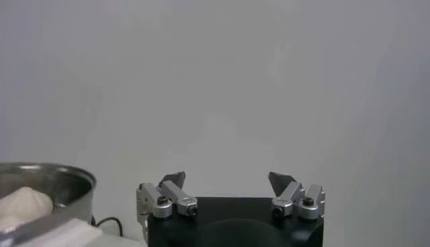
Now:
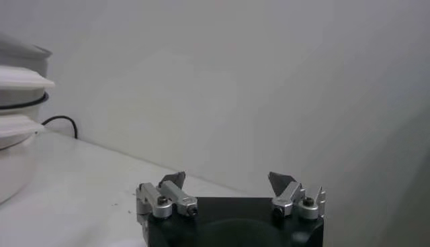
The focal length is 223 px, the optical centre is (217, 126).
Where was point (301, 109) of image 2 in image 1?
[362, 179]
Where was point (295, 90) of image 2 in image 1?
[351, 159]
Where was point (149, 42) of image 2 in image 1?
[182, 131]
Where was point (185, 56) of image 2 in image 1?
[220, 139]
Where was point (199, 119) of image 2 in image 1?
hidden
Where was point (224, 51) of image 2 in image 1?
[261, 129]
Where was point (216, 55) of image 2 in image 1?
[253, 134]
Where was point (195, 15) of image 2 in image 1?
[224, 98]
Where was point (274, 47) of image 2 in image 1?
[315, 117]
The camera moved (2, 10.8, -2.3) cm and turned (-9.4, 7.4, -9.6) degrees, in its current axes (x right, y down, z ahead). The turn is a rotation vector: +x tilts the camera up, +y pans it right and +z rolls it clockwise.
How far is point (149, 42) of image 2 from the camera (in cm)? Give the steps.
In image 1: (182, 131)
Lens distortion: small
With the camera's turn undone = (182, 131) rotated by (9.4, -7.4, 9.6) degrees = (154, 85)
Disparity in y = 85 - 42 = 43 px
Pixels from centre = 85 - 126 = -41 px
Depth = (focal length * move down - pixels from centre * move ahead) / disparity = (223 * 10.8 - (-41) * (-2.3)) / 43 = (2408.4 - 94.3) / 43 = 2314.1 / 43 = 53.8 cm
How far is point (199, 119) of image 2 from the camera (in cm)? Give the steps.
In image 1: hidden, so can't triangulate
Estimated depth: about 53.7 cm
